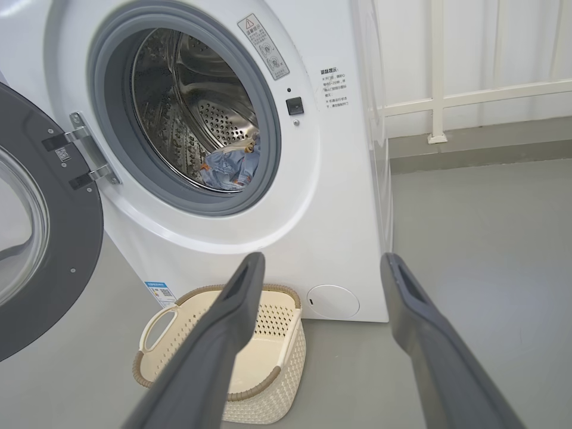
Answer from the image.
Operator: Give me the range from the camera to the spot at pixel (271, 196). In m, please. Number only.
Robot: 0.494
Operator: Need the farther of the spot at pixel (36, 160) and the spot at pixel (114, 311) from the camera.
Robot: spot at pixel (114, 311)
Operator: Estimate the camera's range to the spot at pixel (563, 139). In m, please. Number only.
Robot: 0.868
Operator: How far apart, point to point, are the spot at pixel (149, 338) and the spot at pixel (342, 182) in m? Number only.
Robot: 0.524
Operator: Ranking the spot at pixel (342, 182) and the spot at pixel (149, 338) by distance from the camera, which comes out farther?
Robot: spot at pixel (149, 338)
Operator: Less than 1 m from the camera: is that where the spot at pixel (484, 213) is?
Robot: yes
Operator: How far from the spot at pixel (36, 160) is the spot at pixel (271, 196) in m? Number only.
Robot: 0.364
